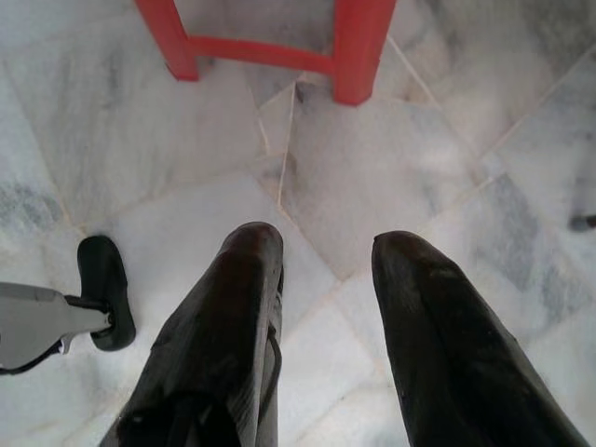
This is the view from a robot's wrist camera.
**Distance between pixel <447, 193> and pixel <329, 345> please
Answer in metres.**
0.325

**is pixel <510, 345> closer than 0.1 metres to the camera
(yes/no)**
Yes

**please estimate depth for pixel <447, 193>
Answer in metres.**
0.628

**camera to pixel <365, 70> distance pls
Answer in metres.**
0.497

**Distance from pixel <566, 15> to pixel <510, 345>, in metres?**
0.789

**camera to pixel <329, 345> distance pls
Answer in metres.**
0.634

